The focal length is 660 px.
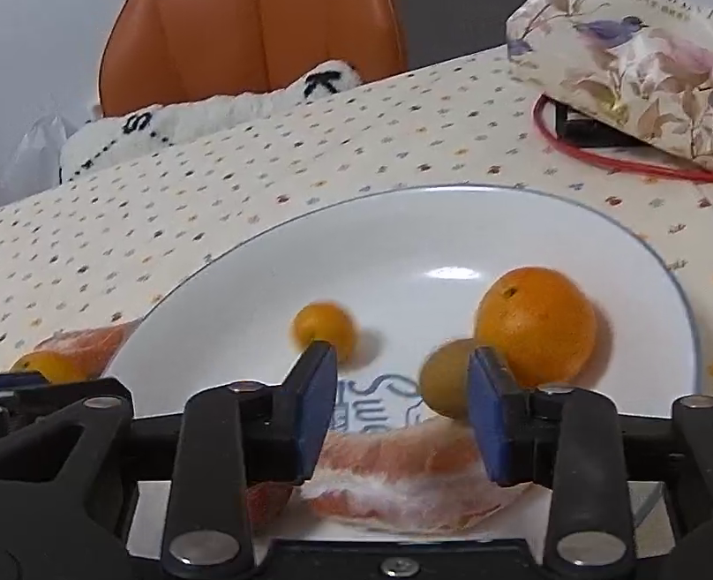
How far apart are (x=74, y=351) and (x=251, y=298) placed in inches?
3.77

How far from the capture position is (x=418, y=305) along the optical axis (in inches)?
10.62

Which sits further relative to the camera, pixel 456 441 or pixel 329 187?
pixel 329 187

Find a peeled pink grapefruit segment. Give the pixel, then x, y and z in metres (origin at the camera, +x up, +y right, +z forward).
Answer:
[408, 479], at (-0.054, 0.014, 0.182)

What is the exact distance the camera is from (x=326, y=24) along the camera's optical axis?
0.75m

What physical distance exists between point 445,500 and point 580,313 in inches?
2.90

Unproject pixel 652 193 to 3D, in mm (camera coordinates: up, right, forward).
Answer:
(44, 143, 293)

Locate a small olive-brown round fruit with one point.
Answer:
(449,378)

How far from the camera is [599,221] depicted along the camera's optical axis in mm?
228

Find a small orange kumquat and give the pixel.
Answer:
(326, 327)

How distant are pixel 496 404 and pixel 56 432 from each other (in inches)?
2.64

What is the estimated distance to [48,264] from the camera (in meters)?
0.43

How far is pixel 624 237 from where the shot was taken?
0.22 m

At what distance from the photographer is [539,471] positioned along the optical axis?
9.7 centimetres

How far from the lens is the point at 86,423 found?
86 mm

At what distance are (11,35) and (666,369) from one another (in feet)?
6.23

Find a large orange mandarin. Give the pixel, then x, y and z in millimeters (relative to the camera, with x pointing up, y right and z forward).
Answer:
(536, 325), at (-12, 56, 201)

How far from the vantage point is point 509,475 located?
3.90 inches

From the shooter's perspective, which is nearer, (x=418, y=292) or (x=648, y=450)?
(x=648, y=450)

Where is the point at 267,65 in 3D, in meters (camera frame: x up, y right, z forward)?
(0.297, -0.122, 0.842)

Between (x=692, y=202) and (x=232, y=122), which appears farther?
(x=232, y=122)
